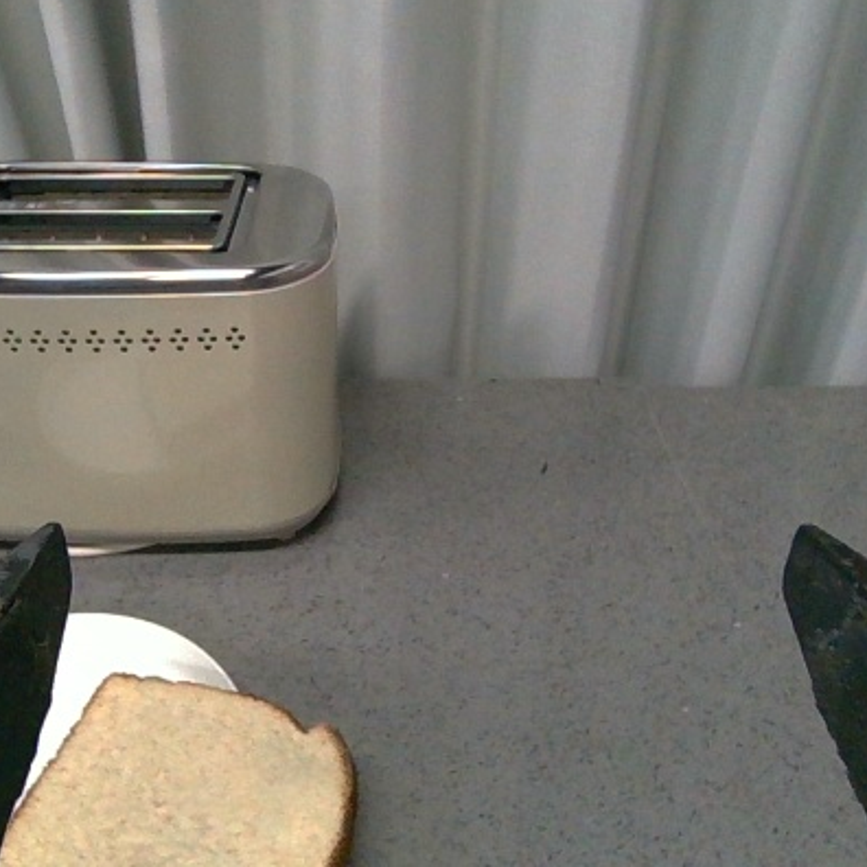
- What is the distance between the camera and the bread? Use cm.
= 35.9
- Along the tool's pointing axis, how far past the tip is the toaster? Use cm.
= 28.8
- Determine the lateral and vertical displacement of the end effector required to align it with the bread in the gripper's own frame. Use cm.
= left: 7.6 / down: 26.1
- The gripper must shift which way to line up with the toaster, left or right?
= left
